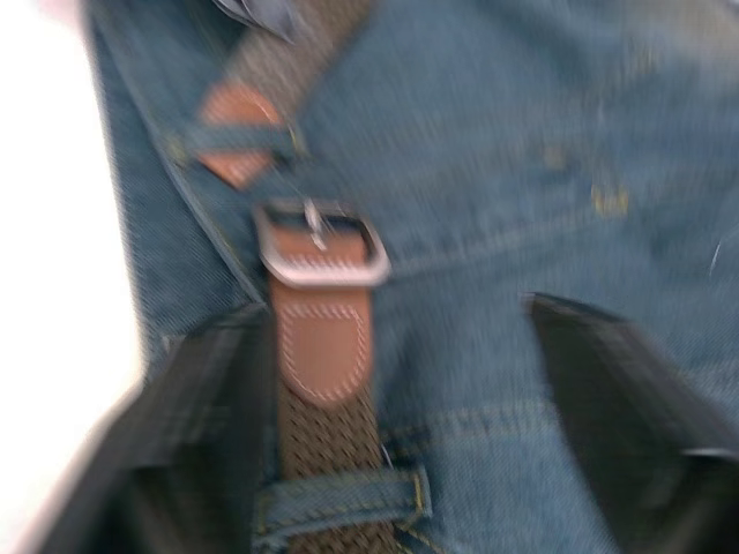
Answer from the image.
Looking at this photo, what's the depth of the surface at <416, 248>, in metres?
0.171 m
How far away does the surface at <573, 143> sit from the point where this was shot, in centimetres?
20.6 cm
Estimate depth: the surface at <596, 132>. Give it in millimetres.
211 mm
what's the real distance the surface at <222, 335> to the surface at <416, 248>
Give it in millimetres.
106 mm
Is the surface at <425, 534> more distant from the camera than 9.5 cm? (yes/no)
yes
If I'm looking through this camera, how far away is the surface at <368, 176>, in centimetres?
18.3 cm
